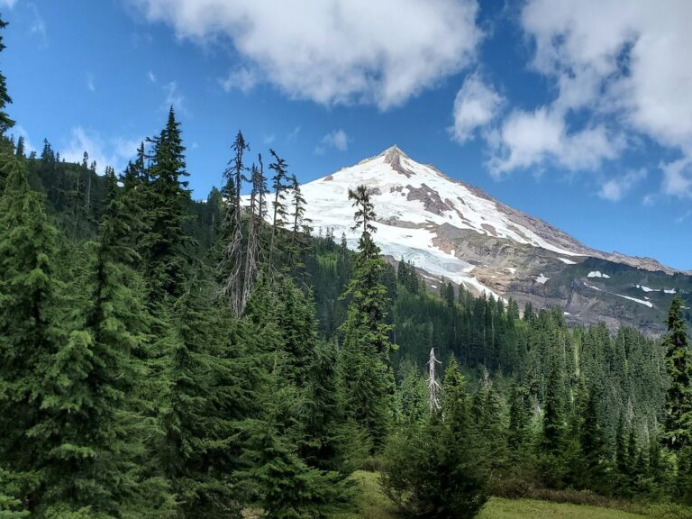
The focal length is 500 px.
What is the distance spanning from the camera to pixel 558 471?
30791mm

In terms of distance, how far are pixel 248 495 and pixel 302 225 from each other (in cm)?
3089

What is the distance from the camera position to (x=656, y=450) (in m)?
32.5

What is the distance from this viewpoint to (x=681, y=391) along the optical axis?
34807 millimetres

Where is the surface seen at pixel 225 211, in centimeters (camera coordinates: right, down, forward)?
(-876, -355, 3809)

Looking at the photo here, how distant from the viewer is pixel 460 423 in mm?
18596

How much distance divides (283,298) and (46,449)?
26.3m

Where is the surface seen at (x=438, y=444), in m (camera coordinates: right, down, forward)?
(3.35, 6.68, 17.99)

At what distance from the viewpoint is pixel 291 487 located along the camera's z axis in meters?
16.0

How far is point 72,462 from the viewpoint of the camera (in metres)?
9.83

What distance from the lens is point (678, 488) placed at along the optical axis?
28671 mm

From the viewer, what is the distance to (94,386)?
10.2m

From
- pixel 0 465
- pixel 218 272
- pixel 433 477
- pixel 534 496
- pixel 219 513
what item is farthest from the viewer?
pixel 218 272

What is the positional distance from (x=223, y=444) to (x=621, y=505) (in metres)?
24.0

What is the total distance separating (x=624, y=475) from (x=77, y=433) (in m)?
32.4

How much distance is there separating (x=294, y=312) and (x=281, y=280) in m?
6.96

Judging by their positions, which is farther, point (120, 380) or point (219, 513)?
point (219, 513)

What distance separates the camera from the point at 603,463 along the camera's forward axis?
30823 mm

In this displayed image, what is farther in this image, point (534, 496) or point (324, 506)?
point (534, 496)

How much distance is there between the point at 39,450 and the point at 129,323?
2.87m

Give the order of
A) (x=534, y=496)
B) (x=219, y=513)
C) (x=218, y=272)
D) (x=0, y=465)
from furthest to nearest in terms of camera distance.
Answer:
(x=218, y=272) → (x=534, y=496) → (x=219, y=513) → (x=0, y=465)

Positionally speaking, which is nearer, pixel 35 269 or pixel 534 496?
pixel 35 269

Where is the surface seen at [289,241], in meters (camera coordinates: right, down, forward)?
(-4.92, -1.57, 45.55)
